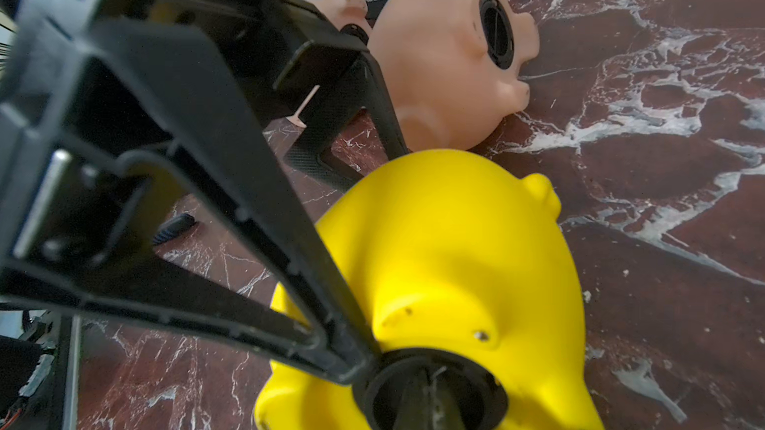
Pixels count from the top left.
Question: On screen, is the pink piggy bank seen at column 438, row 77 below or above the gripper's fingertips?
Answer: In the picture, the pink piggy bank seen at column 438, row 77 is above the gripper's fingertips.

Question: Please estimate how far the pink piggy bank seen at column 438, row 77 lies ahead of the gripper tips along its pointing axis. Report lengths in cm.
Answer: Around 13.6cm forward.

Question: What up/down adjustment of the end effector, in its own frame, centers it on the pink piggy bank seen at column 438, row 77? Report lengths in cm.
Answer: The gripper should go 6.1cm up.

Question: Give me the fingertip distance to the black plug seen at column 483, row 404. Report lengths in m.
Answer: approx 0.016m

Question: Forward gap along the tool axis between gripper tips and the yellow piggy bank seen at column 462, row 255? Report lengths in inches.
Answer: I'd say 0.4in.

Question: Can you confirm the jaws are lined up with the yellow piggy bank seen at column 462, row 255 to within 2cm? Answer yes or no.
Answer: No.

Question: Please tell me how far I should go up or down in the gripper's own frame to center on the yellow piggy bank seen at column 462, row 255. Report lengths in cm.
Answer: Go 3.7cm up.

